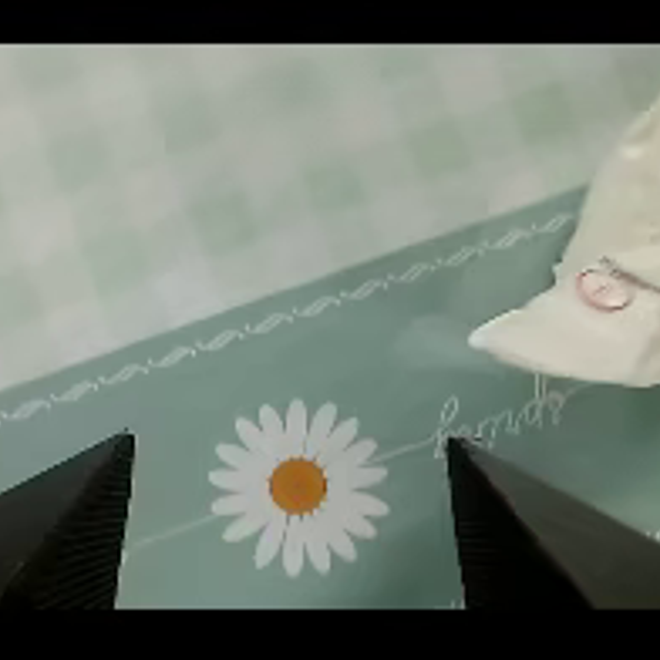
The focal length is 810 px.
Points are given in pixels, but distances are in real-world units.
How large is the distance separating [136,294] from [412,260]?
19.0 cm

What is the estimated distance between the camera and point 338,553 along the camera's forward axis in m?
0.54

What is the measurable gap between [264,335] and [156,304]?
7.6 centimetres

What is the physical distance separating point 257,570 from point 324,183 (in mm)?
266

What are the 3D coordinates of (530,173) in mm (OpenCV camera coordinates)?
(139, -109, 568)

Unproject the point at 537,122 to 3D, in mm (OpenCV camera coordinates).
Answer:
(144, -145, 572)

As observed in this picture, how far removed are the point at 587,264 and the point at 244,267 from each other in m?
0.23

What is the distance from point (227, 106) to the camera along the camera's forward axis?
56.2cm

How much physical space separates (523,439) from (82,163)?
1.168 ft

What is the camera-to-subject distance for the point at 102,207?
550 mm

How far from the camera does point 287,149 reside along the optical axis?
1.839 feet

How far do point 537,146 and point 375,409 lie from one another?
8.48 inches

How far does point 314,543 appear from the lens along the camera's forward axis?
53.7 cm

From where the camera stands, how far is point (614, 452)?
55.4 centimetres

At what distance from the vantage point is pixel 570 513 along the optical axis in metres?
0.10

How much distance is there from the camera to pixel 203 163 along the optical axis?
557mm

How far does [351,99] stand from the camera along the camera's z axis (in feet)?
1.86

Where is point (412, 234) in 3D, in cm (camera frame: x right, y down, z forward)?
(5.7, -6.6, 55.9)
